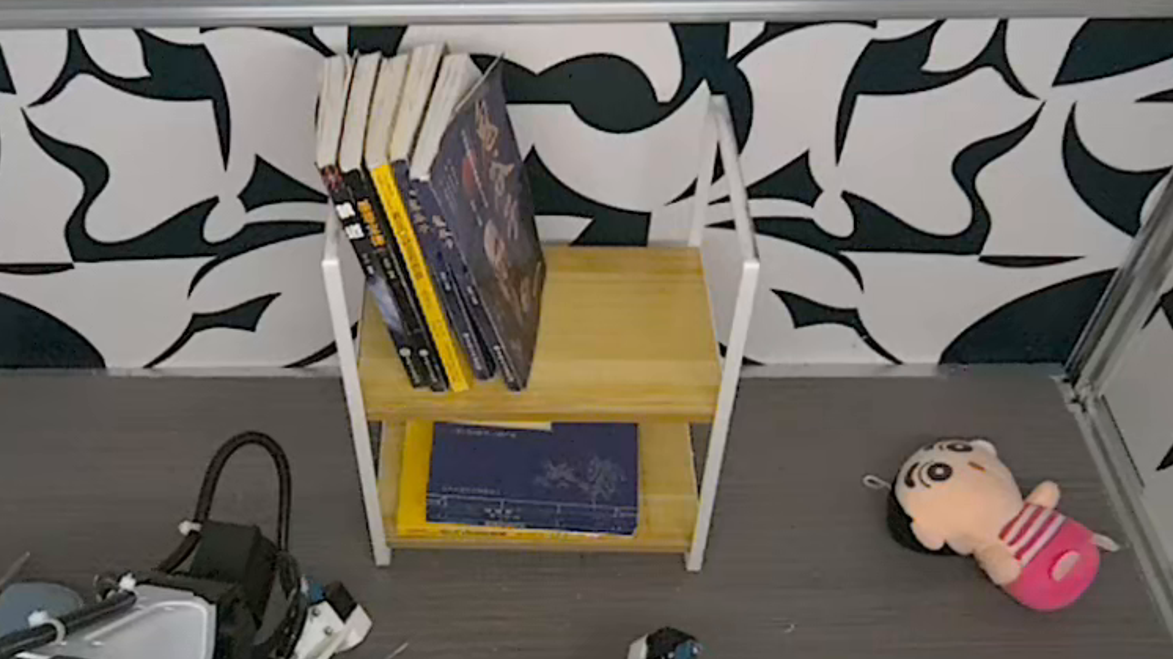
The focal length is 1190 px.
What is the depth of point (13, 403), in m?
1.267
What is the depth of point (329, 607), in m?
0.917
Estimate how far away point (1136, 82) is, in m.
1.040
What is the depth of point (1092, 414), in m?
1.280
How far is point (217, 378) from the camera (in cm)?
122.8
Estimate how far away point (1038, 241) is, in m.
1.174
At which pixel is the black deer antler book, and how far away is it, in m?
(401, 287), 0.860 m
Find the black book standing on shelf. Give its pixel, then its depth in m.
(340, 183), 0.798 m
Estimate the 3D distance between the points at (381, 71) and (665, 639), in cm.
46.6
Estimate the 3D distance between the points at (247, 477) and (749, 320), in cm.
38.3
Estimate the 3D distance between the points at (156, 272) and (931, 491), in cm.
76.9
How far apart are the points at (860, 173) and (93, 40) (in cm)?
69.5
